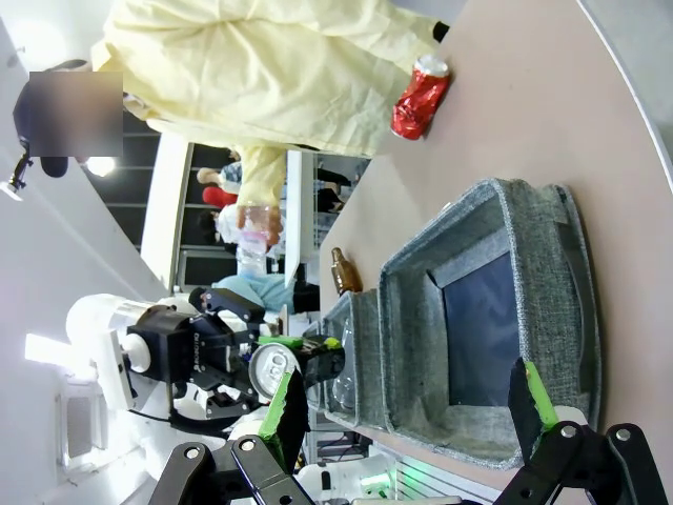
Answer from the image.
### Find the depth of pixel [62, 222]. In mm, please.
2632

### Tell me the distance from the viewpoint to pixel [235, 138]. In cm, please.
81.3

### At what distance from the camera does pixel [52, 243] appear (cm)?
247.6

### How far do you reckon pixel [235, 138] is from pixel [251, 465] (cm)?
82.5

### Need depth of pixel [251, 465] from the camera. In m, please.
0.085

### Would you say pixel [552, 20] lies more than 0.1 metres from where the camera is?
Yes

